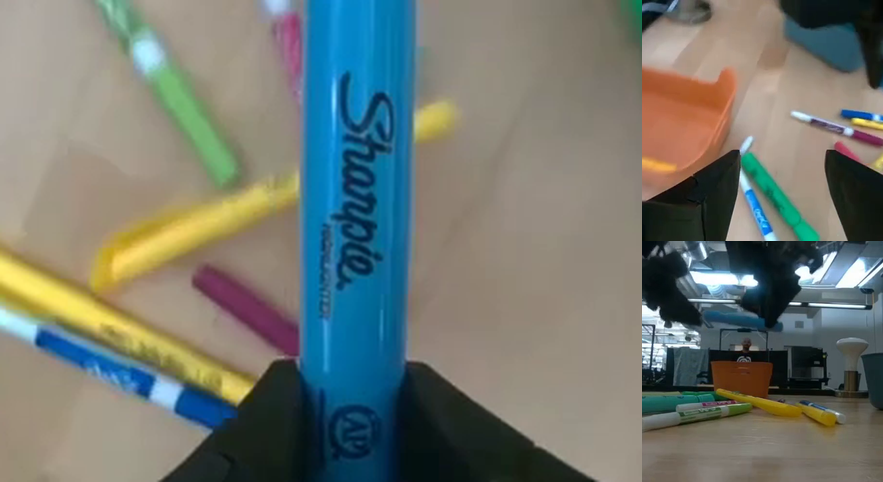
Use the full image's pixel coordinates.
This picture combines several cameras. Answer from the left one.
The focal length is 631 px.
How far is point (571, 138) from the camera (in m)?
0.206
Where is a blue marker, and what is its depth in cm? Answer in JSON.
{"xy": [357, 206], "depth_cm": 9.4}
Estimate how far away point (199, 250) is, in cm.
22.6
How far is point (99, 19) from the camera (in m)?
0.224
